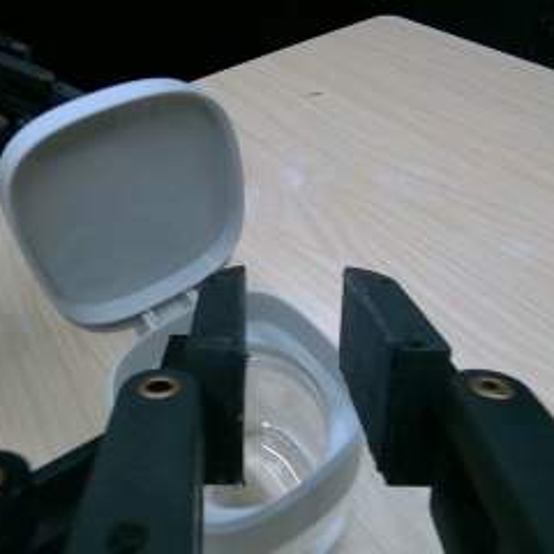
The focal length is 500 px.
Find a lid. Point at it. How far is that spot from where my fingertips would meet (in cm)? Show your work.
Where the fingertips would meet: pixel (290, 315), depth ≈ 11.2 cm
Lid: pixel (121, 167), depth ≈ 15.4 cm
Ahead = object depth − fingertip depth = 15.4 − 11.2 = 4.2 cm
Right of the fingertips ≈ -4.8 cm
Down from the fingertips ≈ -4.2 cm
Total distance = √(ahead² + right² + down²) = √(4.2² + (-4.8)² + (-4.2)²) = 7.6 cm
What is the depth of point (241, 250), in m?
0.349
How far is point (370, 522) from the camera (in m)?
0.224
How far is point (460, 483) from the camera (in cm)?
7.1
